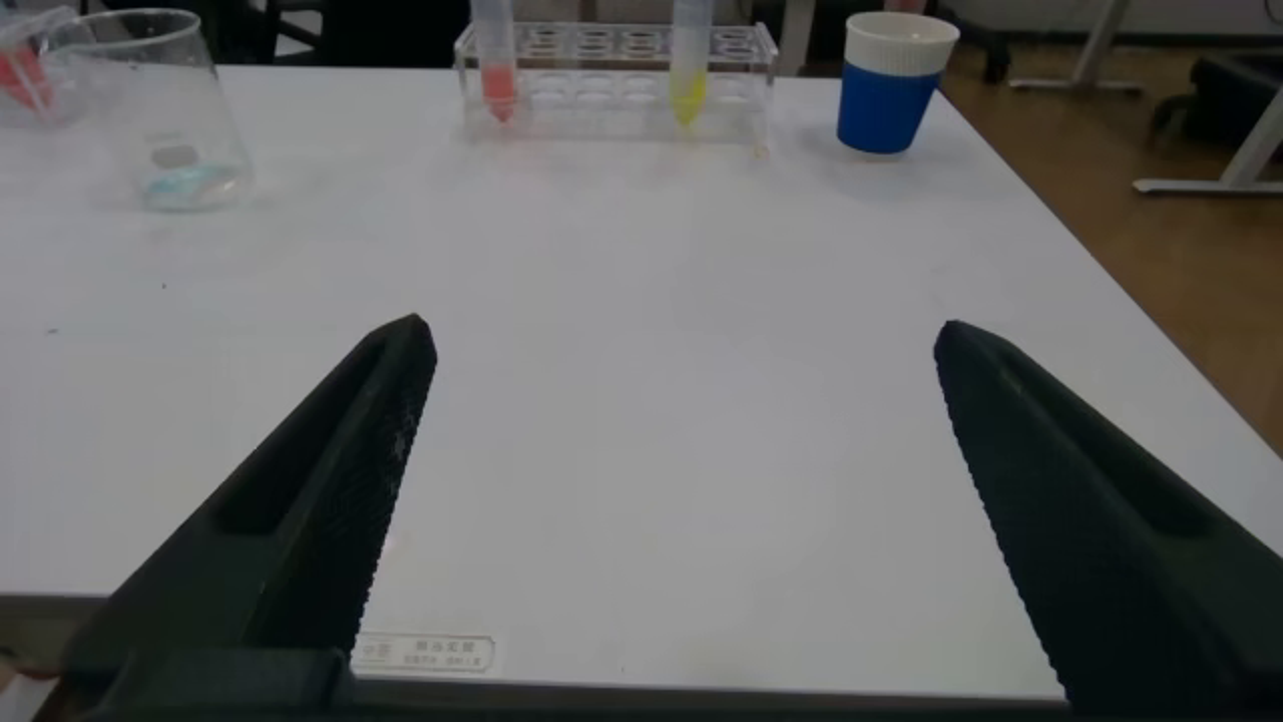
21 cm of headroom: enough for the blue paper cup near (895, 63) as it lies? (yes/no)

Yes

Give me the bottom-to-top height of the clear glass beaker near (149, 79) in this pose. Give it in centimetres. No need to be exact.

Its top is 10 cm up.

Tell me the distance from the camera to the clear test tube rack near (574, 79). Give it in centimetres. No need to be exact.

Its depth is about 51 cm.

